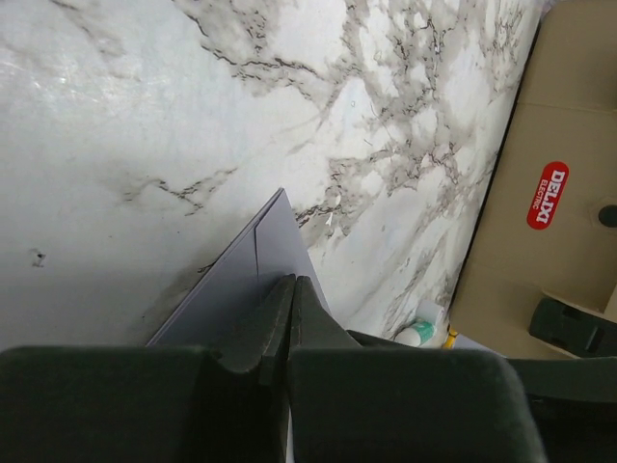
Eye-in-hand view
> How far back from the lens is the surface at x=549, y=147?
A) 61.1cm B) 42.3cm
B
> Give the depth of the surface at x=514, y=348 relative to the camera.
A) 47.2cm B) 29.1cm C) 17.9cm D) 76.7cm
A
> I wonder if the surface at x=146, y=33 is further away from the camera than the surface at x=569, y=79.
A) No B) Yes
A
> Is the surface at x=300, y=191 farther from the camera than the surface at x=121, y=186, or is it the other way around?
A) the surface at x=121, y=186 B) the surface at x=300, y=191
B
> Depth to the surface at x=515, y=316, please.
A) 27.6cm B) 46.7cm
B
